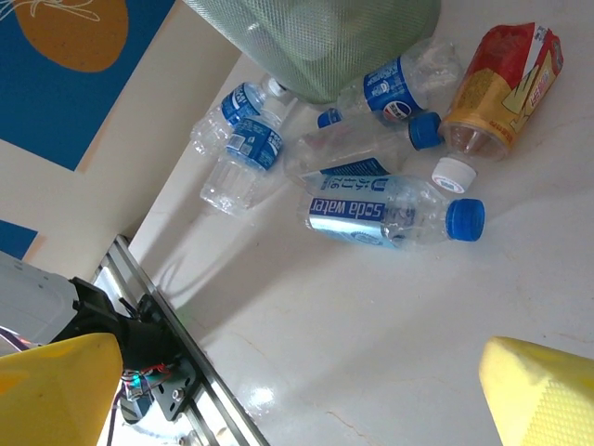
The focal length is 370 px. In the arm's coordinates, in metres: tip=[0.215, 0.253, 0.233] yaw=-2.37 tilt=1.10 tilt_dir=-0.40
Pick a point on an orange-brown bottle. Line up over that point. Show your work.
Orange-brown bottle: at (501, 88)
Going straight down, the gripper lands at: (491, 395)
Gap right in the picture ≈ 0.065 m
Gap up in the picture ≈ 0.203 m
Picture right, in the arm's axes = (cos(yaw), sin(yaw)) = (cos(-2.37), sin(-2.37)) = (-0.717, -0.697)
Picture up, in the arm's axes = (-sin(yaw), cos(yaw)) = (0.697, -0.717)
Move = gap right × picture right + gap up × picture up = 0.065 × (-0.717, -0.697) + 0.203 × (0.697, -0.717) = (0.095, -0.191) m
New position = tip + move = (0.215, 0.253) + (0.095, -0.191) = (0.310, 0.062) m
Length of the move = √(0.095² + (-0.191)²) = 0.213 m
Already lined up (within 0.02 m)? 0.213 ≥ 0.02, so no
